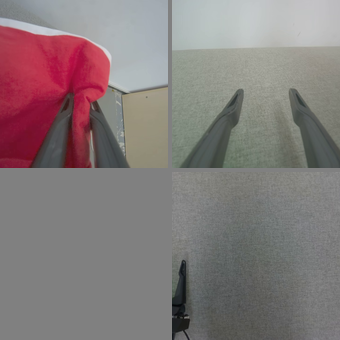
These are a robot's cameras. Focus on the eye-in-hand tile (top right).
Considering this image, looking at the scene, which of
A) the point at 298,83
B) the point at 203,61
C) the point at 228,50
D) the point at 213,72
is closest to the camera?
the point at 298,83

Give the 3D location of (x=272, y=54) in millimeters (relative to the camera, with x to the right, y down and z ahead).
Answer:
(38, -69, 262)

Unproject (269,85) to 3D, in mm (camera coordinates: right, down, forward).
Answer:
(20, 2, 161)

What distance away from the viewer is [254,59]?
0.232 meters

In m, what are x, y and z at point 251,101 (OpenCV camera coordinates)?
(-0.005, 0.021, 0.139)

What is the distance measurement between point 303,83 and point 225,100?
0.114 m

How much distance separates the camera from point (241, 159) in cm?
9.1

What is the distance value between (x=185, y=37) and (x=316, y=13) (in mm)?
521

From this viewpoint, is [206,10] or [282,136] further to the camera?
[206,10]

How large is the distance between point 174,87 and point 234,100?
0.118m

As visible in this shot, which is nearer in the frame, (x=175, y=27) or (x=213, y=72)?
(x=213, y=72)

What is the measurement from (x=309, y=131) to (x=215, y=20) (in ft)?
1.549

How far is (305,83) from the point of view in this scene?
6.50 inches

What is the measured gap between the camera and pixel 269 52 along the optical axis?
10.79 inches

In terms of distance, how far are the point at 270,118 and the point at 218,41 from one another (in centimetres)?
42.9

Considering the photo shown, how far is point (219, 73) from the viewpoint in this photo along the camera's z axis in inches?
7.44

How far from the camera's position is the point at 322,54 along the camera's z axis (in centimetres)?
26.8

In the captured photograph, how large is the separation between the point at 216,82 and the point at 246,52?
0.408ft

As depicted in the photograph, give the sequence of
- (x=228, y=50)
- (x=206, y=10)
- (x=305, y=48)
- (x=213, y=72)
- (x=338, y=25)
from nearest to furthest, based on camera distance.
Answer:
(x=213, y=72), (x=228, y=50), (x=305, y=48), (x=206, y=10), (x=338, y=25)

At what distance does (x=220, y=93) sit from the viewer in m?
0.150

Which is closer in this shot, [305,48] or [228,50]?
[228,50]

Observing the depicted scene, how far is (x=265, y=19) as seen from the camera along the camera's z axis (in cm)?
43.8

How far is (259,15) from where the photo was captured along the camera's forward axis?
42.9 centimetres
